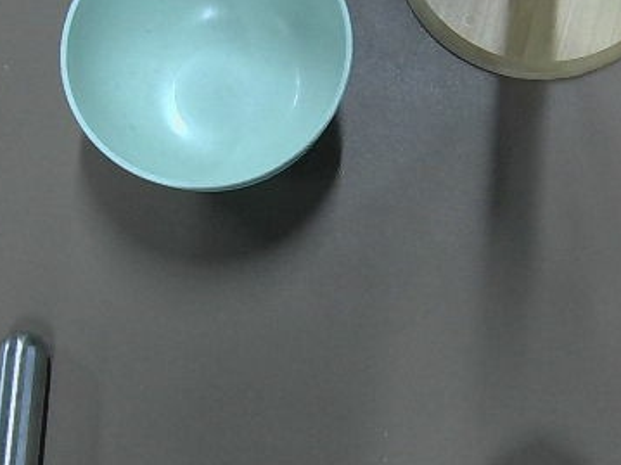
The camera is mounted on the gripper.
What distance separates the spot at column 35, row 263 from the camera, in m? The spot at column 35, row 263 is at a depth of 0.414 metres.
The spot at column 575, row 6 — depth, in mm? The spot at column 575, row 6 has a depth from the camera of 411 millimetres.
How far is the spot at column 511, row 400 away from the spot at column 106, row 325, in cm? The actual distance between the spot at column 511, row 400 and the spot at column 106, row 325 is close to 20.4 centimetres.
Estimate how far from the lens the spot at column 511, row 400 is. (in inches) From the viewpoint of this photo, the spot at column 511, row 400 is 15.1 inches away.
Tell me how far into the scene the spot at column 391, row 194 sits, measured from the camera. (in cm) The range from the camera to the spot at column 391, row 194 is 40.9 centimetres.
